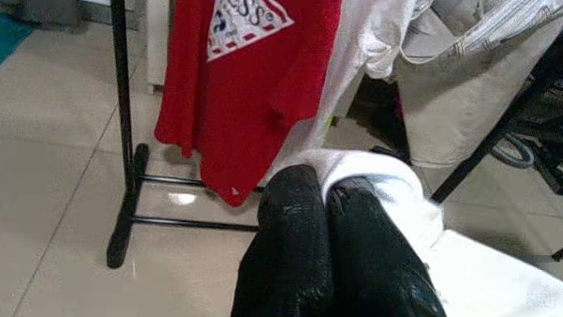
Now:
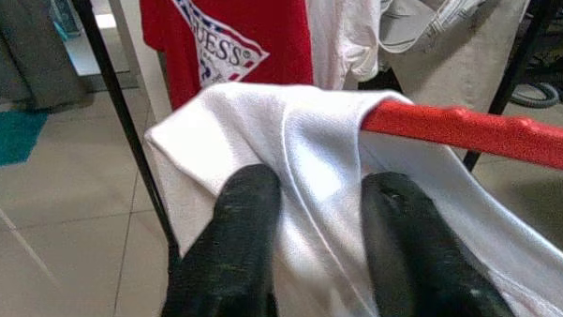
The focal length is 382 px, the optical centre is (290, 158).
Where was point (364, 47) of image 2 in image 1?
[386, 45]
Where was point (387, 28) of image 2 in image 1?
[407, 39]
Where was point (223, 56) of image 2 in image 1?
[244, 13]
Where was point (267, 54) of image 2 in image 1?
[291, 22]
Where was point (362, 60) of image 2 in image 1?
[381, 57]
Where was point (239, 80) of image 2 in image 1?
[253, 41]
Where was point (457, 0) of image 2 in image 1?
[485, 29]
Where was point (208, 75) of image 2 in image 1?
[222, 28]
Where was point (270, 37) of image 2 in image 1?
[299, 5]
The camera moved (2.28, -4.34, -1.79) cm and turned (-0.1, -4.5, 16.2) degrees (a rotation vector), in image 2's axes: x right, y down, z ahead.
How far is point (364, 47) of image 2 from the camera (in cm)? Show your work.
In image 1: (386, 45)
Lens distortion: small
Without the rotation = (386, 45) rotated by (0.1, 4.5, -16.2) degrees = (382, 15)
Disparity in y = 15 - 47 = -32 px
Pixels from centre = 15 - 158 = -143 px
Depth = (focal length × move down - pixels from centre × move ahead) / disparity = (382 × (-4.34) - (-143) × (-1.79)) / (-32) = (-1657.88 - 255.97) / (-32) = -1913.85 / (-32) = 59.8 cm
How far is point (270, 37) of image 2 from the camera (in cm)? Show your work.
In image 1: (299, 5)
Lens distortion: small
Without the rotation = (299, 5) rotated by (0.1, 4.5, -16.2) degrees = (285, 4)
Disparity in y = 4 - 37 = -33 px
Pixels from centre = 4 - 158 = -154 px
Depth = (focal length × move down - pixels from centre × move ahead) / disparity = (382 × (-4.34) - (-154) × (-1.79)) / (-33) = (-1657.88 - 275.66) / (-33) = -1933.54 / (-33) = 58.6 cm
